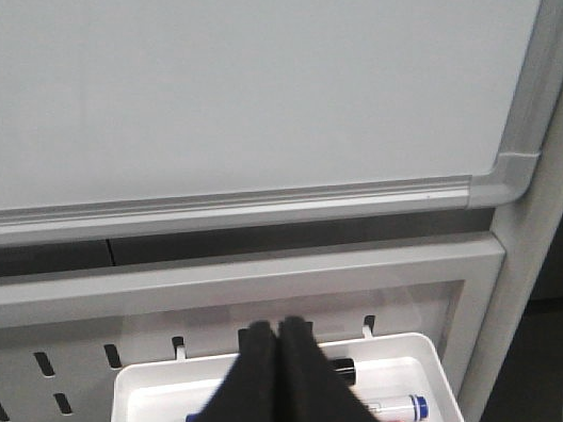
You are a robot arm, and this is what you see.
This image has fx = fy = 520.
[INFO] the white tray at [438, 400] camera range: 32 centimetres
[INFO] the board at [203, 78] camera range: 21 centimetres
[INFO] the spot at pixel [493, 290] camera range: 32 centimetres
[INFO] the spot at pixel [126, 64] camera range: 21 centimetres
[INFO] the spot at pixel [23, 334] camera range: 30 centimetres
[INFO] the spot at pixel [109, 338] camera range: 31 centimetres
